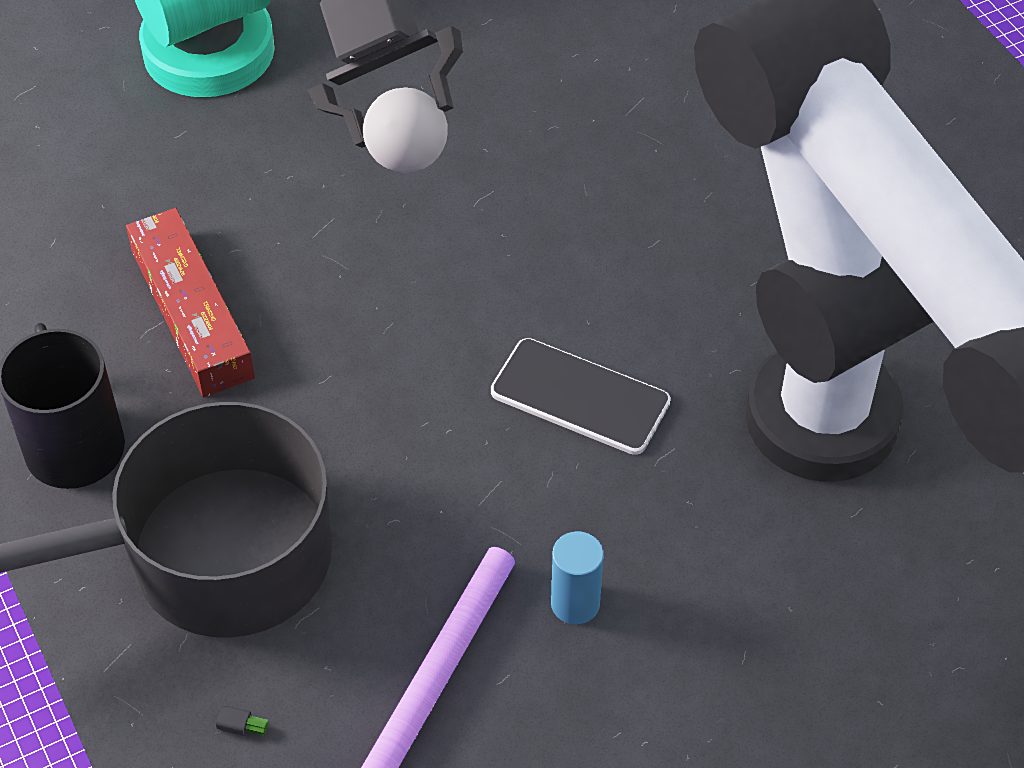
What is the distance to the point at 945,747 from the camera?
155.5 centimetres

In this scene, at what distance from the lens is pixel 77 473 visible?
5.521 ft

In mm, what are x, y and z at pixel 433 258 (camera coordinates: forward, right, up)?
(1852, -73, 117)

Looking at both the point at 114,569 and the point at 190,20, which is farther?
the point at 190,20

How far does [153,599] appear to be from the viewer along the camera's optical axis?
1.607 metres

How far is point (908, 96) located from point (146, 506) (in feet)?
2.818

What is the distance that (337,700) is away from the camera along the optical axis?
157.9 centimetres

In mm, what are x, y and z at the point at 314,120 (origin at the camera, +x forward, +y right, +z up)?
(1957, -194, 259)

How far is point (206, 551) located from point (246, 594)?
10.9cm

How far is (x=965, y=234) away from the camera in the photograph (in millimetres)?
1428

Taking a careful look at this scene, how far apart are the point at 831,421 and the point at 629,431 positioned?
0.572 feet

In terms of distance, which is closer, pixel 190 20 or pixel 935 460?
pixel 935 460

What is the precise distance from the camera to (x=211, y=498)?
5.538 feet

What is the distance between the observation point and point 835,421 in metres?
1.676

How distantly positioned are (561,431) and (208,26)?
545 millimetres

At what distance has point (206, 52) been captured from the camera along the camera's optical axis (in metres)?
1.960

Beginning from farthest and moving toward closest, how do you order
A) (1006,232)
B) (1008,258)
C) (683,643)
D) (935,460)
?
(1006,232)
(935,460)
(683,643)
(1008,258)
